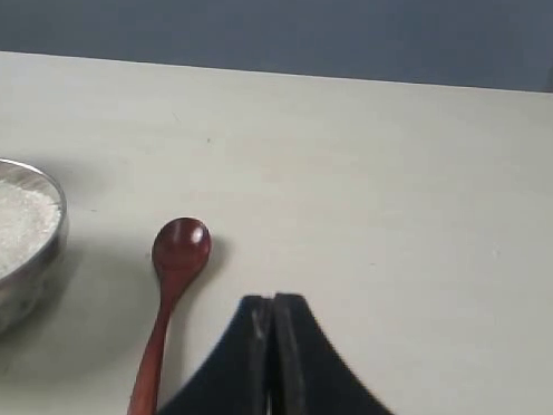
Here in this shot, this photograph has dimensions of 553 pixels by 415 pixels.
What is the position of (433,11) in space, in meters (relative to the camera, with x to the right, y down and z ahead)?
(0.252, -0.315, 0.877)

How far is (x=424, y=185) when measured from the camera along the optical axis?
1.599 feet

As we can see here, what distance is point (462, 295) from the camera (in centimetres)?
38.1

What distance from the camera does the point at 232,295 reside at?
1.202 ft

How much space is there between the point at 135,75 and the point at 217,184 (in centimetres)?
24.3

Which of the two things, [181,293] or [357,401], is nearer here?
[357,401]

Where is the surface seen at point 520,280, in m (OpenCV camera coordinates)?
(0.173, 0.052, 0.396)

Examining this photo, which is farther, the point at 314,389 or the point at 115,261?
the point at 115,261

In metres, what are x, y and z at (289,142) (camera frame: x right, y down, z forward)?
(0.013, -0.064, 0.534)

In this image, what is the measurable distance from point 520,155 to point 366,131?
0.15 metres

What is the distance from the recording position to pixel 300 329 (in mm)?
99

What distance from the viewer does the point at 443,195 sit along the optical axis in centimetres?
47.6

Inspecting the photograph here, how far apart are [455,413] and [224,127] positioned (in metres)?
0.34

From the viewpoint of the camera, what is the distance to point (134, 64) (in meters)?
0.66

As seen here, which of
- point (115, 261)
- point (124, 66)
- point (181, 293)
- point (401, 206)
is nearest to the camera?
point (181, 293)

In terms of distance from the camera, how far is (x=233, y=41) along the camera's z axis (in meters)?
0.89

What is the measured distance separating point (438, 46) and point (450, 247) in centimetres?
59.3

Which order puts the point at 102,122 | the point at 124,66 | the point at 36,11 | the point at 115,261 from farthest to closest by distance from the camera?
1. the point at 36,11
2. the point at 124,66
3. the point at 102,122
4. the point at 115,261

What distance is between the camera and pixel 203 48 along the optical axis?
0.89m

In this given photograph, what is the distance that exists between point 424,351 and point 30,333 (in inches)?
9.30

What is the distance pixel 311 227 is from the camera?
0.43 meters

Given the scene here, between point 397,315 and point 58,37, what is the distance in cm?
74.7
